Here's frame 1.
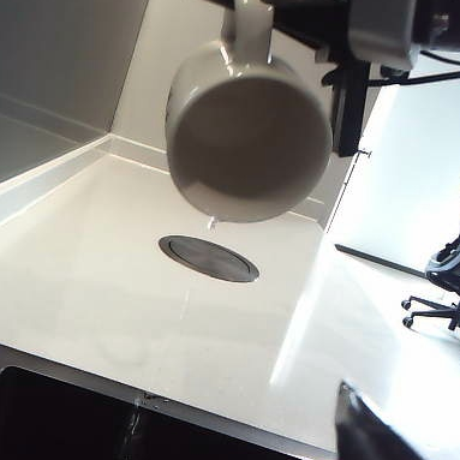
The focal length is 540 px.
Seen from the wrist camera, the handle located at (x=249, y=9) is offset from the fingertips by 42mm to the right.
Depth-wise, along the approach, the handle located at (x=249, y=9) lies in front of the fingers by 223mm.
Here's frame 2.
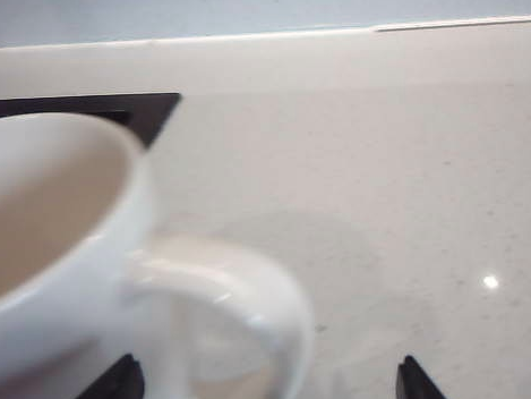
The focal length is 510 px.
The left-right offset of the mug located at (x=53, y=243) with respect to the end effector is 77mm to the left.
